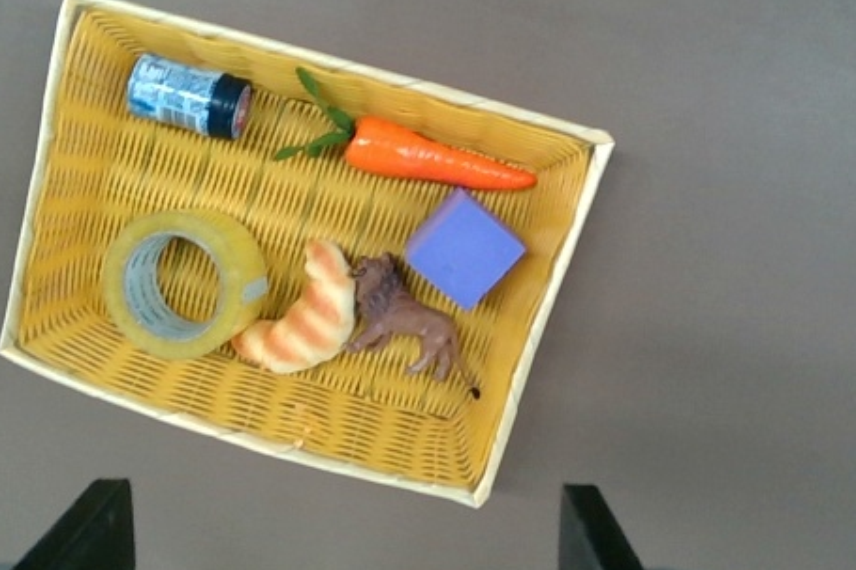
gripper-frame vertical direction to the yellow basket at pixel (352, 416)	down
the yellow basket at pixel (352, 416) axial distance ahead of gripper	15.9 inches
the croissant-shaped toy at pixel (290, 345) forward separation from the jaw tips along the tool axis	15.3 inches
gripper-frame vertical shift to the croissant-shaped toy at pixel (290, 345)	2.7 inches down
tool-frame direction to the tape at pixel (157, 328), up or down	down
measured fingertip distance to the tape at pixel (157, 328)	16.8 inches
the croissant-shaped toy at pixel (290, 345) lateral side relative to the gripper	left
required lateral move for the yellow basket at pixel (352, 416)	left
